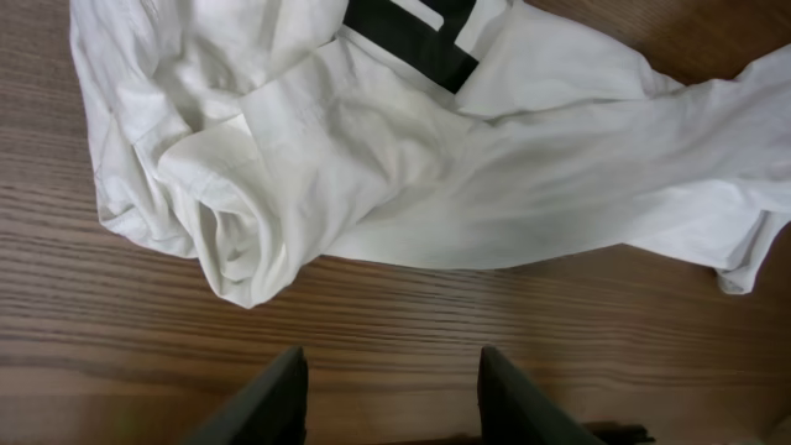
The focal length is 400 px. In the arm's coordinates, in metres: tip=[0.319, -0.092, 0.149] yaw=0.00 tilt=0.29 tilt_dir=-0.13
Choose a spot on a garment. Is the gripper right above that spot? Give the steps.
Garment: at (289, 148)
Where the gripper would land: (329, 191)
Offset right in the picture ~ -0.016 m
Offset up in the picture ~ 0.023 m
Picture right, in the arm's axes = (cos(yaw), sin(yaw)) = (cos(0.00), sin(0.00)) = (1.000, 0.000)
Picture up, in the arm's axes = (-sin(yaw), cos(yaw)) = (0.000, 1.000)
Move = offset right * picture right + offset up * picture up = -0.016 * (1.000, 0.000) + 0.023 * (0.000, 1.000) = (-0.016, 0.023) m
Target = tip + move = (0.319, -0.092) + (-0.016, 0.023) = (0.303, -0.069) m
Length of the move = sqrt((-0.016)**2 + 0.023**2) = 0.028 m
Lined up (within 0.02 m)? 0.028 >= 0.02, so no
